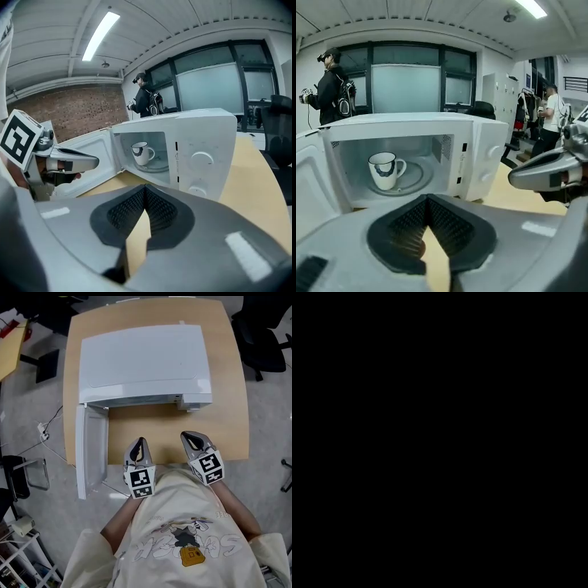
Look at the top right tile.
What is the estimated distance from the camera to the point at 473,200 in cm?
31.2

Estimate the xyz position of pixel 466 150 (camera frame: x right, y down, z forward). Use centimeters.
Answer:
(6.2, 1.2, 27.4)

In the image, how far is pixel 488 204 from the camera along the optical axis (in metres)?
0.323

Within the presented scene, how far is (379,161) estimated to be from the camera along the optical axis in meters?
0.269

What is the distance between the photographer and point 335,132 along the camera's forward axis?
14.8cm

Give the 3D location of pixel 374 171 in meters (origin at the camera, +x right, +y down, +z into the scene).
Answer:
(-0.170, 0.068, 0.237)

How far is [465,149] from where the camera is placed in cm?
27.2

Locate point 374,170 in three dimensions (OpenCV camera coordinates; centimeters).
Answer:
(-16.9, 6.4, 23.5)

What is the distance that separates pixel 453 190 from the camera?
308 millimetres

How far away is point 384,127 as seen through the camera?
18.4 centimetres

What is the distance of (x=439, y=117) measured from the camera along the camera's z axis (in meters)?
0.267

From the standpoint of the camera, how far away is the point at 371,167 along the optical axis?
233 mm
